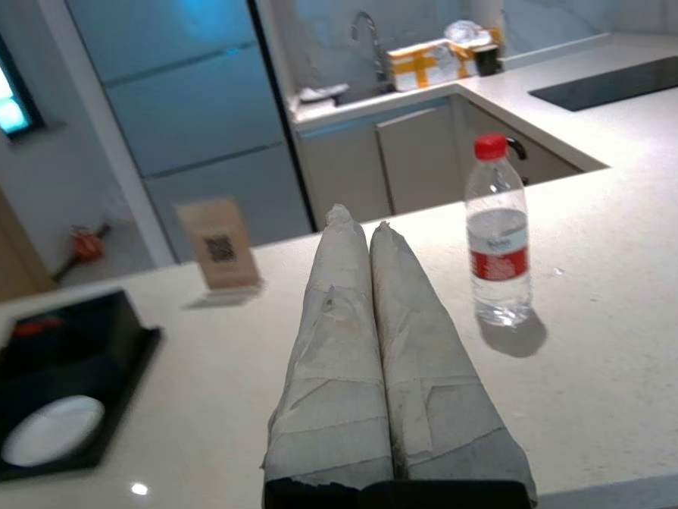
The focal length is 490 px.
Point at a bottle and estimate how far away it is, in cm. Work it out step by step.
Pixel: (500, 235)
Edge pixels: (493, 134), (501, 326)
Apparent size = sqrt((501 - 493)^2 + (326 - 134)^2) = 192 px
Real size ≈ 21.5 cm
Distance from the camera = focal length * real size / apparent size = 490 * 21.5 / 192 = 54.9 cm
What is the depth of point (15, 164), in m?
3.223
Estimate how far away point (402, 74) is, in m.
1.988
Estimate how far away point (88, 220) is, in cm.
387.5
